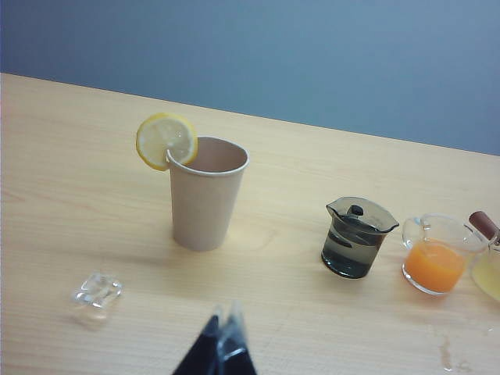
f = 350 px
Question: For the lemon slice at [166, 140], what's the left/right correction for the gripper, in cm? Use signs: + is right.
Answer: -7.1

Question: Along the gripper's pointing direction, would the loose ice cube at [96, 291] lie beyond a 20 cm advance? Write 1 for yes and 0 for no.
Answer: 0

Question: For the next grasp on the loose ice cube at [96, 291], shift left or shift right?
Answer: left

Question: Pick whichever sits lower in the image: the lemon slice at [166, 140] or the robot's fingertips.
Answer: the robot's fingertips

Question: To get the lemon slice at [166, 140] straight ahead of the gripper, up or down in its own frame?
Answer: down

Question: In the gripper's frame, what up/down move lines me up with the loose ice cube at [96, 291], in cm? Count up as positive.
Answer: -12.8

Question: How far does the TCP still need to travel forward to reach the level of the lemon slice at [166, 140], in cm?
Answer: 22.1

